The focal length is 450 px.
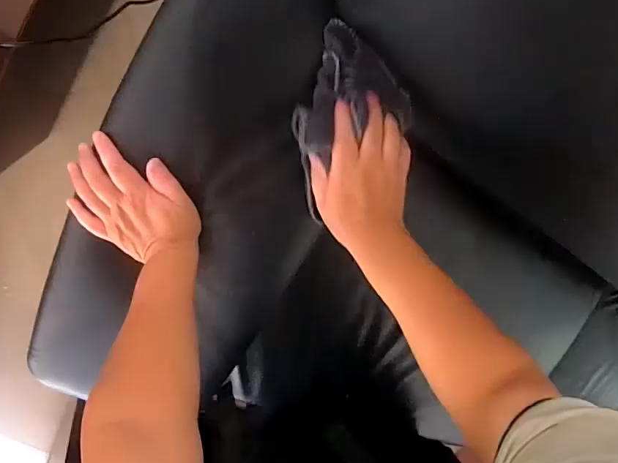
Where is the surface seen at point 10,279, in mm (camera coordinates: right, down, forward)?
(-867, 147, 1103)

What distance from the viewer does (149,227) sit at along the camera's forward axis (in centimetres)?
41.9

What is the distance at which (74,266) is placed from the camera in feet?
1.482

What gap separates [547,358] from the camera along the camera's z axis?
98.4 cm

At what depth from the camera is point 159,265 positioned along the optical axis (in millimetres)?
406

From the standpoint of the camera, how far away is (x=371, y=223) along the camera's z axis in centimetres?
42.5

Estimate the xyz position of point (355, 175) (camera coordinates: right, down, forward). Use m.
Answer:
(0.044, -0.052, 0.421)

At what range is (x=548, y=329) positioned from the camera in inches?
37.43

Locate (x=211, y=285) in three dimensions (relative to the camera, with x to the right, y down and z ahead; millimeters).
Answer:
(-111, 61, 503)

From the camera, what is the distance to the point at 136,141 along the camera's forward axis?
40.9 centimetres

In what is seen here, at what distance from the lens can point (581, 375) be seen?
1045mm

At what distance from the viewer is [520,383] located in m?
0.327
